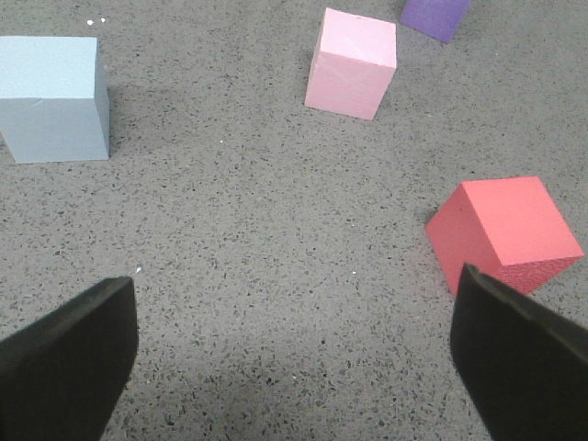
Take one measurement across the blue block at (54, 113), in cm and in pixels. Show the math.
Physical span ≈ 8.3 cm
Edge pixels: (54, 37), (54, 161)
Apparent span = 161 − 37 = 124 px
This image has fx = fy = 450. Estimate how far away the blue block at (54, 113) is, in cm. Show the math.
Depth = focal length × physical span / apparent span = 450 × 8.3 / 124 = 30.1 cm
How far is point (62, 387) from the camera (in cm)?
7.2
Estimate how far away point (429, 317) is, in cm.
30.2
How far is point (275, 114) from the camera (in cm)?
38.5
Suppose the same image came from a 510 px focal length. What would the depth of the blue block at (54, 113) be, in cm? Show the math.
Depth = focal length × physical span / apparent span = 510 × 8.3 / 124 = 34.1 cm
